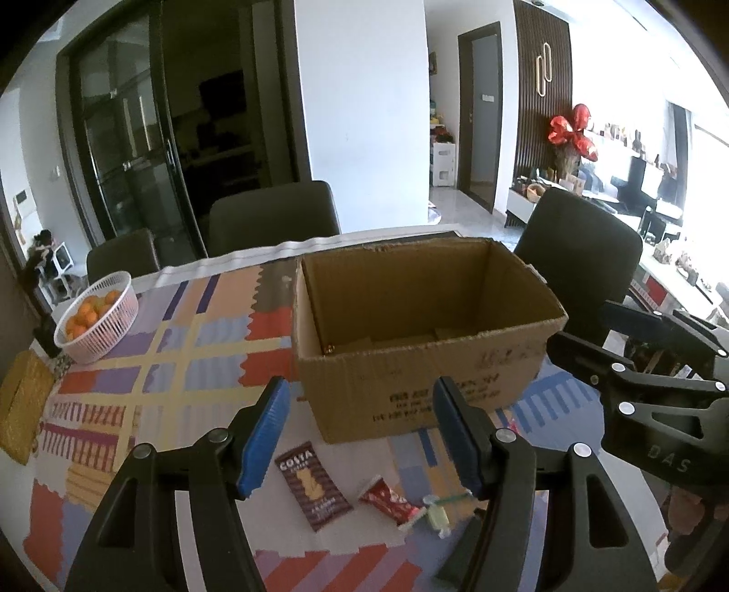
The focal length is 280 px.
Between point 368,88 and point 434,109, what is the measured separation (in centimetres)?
299.9

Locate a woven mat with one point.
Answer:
(23, 405)

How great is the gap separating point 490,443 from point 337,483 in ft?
0.767

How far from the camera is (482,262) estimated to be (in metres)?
0.323

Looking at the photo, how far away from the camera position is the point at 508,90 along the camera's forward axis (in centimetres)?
165.8

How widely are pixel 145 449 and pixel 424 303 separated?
33.2 centimetres

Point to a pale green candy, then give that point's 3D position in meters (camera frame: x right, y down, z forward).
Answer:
[435,515], at (0.071, 0.196, 0.208)

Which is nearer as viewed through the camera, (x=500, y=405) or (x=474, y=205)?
(x=500, y=405)

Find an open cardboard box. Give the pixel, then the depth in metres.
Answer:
[424, 364], 0.200 metres

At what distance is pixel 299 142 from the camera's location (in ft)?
3.690

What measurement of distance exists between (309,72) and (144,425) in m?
1.377

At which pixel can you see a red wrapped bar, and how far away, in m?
(387, 499), 0.218 m

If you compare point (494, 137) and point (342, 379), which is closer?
point (342, 379)

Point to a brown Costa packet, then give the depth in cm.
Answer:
(315, 487), 23.8 cm

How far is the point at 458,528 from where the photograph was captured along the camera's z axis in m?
0.199

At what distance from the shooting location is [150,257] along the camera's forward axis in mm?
642

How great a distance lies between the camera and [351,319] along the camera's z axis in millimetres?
355

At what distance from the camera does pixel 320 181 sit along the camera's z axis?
720 mm

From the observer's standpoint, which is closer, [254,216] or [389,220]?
[254,216]

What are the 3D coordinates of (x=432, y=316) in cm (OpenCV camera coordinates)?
(9.7, 1.0, 37.1)

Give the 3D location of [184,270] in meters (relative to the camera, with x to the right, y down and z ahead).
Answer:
(-0.455, -0.101, 0.614)

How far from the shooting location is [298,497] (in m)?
0.231
